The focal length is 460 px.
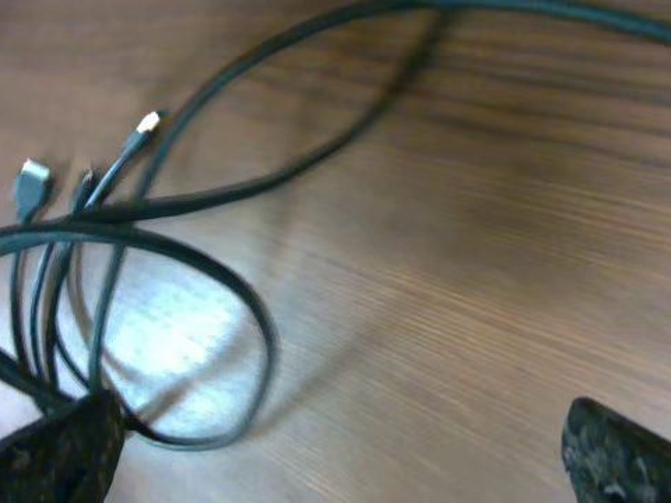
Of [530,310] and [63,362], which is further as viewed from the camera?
[63,362]

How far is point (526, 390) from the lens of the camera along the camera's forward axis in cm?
16.2

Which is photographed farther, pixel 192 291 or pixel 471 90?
pixel 192 291

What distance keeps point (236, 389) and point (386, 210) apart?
12.1 centimetres

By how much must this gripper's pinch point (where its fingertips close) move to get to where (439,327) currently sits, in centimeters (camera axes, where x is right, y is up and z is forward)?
(3.9, 0.5, 8.4)

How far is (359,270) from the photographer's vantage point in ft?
0.647

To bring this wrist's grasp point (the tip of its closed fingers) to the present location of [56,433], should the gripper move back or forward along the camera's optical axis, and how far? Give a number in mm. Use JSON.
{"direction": "back", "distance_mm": 20}

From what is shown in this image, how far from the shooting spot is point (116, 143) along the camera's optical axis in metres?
0.286

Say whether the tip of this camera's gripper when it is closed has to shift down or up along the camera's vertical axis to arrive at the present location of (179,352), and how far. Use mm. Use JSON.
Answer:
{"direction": "down", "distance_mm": 22}

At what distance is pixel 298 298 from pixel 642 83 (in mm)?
157

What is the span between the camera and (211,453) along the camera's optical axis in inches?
9.58

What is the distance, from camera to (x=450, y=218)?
0.581 ft

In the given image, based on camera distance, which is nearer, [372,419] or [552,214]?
[552,214]

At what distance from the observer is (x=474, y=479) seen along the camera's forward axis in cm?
17.2

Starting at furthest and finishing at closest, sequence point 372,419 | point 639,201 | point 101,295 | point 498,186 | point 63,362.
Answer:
point 63,362, point 101,295, point 372,419, point 498,186, point 639,201

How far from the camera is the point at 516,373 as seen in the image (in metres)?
0.164

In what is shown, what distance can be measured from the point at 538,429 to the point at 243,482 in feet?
0.490

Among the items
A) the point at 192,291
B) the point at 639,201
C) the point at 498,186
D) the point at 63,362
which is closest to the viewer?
the point at 639,201

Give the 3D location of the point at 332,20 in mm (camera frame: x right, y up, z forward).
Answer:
(-1, 105, 205)

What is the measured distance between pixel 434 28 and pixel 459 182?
6.4 centimetres

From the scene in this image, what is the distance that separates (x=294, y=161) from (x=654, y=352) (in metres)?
0.161

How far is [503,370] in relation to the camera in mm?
167

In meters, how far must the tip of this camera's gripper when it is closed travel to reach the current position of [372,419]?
0.107

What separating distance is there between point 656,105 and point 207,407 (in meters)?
0.239

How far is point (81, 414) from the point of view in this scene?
0.082m

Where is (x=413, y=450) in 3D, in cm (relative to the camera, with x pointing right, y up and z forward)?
(3.2, -8.2, 18.5)

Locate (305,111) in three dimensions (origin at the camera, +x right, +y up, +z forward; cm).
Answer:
(-1.4, 6.6, 21.3)
